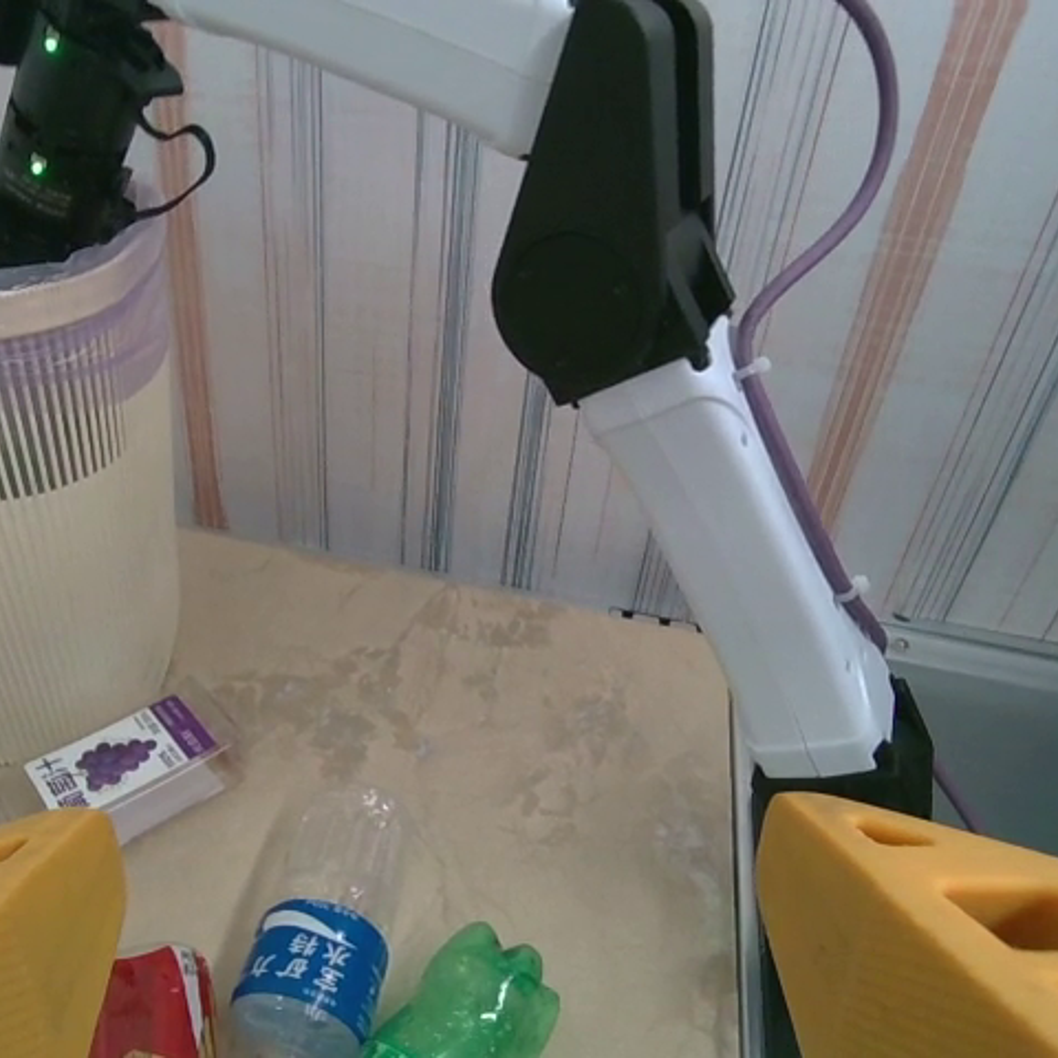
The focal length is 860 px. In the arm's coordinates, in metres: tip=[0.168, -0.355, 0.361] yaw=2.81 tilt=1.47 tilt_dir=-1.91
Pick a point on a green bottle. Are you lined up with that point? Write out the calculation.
Green bottle: pixel (481, 1003)
Going straight down, the gripper lands: below the image
Error right in the image ≈ 0.036 m
Error up in the image ≈ 0.142 m
Image right, in the arm's axes = (cos(yaw), sin(yaw)) = (cos(2.81), sin(2.81)) = (-0.946, 0.326)
Image up, in the arm's axes = (-sin(yaw), cos(yaw)) = (-0.326, -0.946)
Move = error right * image right + error up * image up = 0.036 * (-0.946, 0.326) + 0.142 * (-0.326, -0.946) = (-0.080, -0.123) m
New position = tip + move = (0.168, -0.355) + (-0.080, -0.123) = (0.088, -0.478) m
Distance to move = sqrt((-0.080)^2 + (-0.123)^2) = 0.147 m
Lined up (within 0.02 m)? 0.147 >= 0.02, so no
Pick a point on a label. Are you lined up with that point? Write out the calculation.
Label: pixel (318, 957)
Going straight down, the gripper lands: below the image
Error right in the image ≈ -0.036 m
Error up in the image ≈ 0.154 m
Image right, in the arm's axes = (cos(yaw), sin(yaw)) = (cos(2.81), sin(2.81)) = (-0.946, 0.326)
Image up, in the arm's axes = (-sin(yaw), cos(yaw)) = (-0.326, -0.946)
Move = error right * image right + error up * image up = -0.036 * (-0.946, 0.326) + 0.154 * (-0.326, -0.946) = (-0.016, -0.157) m
New position = tip + move = (0.168, -0.355) + (-0.016, -0.157) = (0.152, -0.512) m
Distance to move = sqrt((-0.016)^2 + (-0.157)^2) = 0.158 m
Lined up (within 0.02 m)? 0.158 >= 0.02, so no
